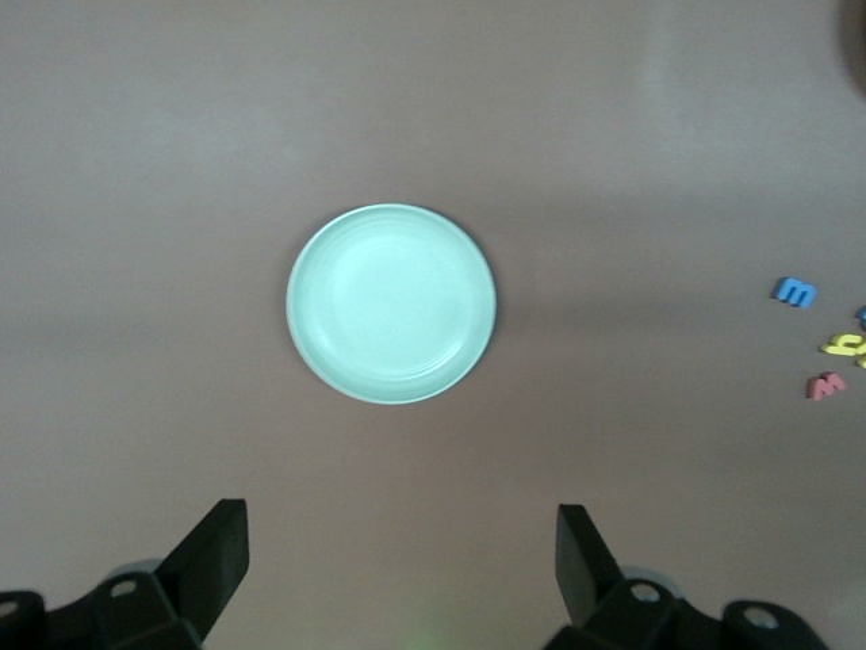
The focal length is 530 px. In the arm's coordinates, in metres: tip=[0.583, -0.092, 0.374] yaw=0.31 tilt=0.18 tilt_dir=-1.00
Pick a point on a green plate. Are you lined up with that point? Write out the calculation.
Green plate: at (393, 291)
Spot straight below the gripper: (408, 296)
Error right in the picture ≈ -0.016 m
Error up in the picture ≈ 0.005 m
Picture right, in the arm's axes = (cos(yaw), sin(yaw)) = (cos(0.31), sin(0.31)) = (0.952, 0.305)
Picture up, in the arm's axes = (-sin(yaw), cos(yaw)) = (-0.305, 0.952)
Move = error right × picture right + error up × picture up = -0.016 × (0.952, 0.305) + 0.005 × (-0.305, 0.952) = (-0.017, 0.000) m
Target = tip + move = (0.583, -0.092) + (-0.017, 0.000) = (0.566, -0.092) m
Distance to move = √((-0.017)² + 0.000²) = 0.017 m
Lined up (within 0.02 m)? 0.017 < 0.02, so yes
